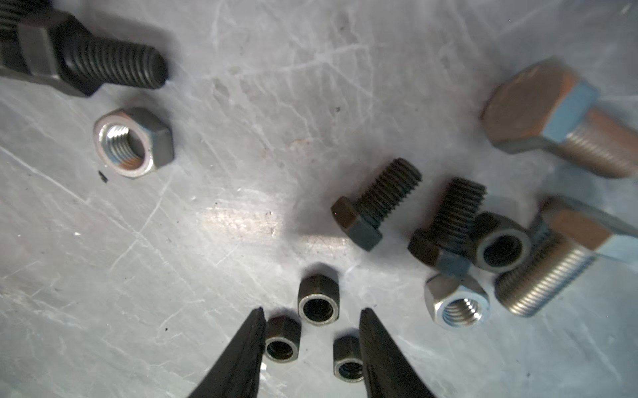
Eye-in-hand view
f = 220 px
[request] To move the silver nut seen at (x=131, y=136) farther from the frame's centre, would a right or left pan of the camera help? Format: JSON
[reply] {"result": "right"}
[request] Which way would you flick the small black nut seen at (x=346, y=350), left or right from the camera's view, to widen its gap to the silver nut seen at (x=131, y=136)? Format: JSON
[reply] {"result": "right"}
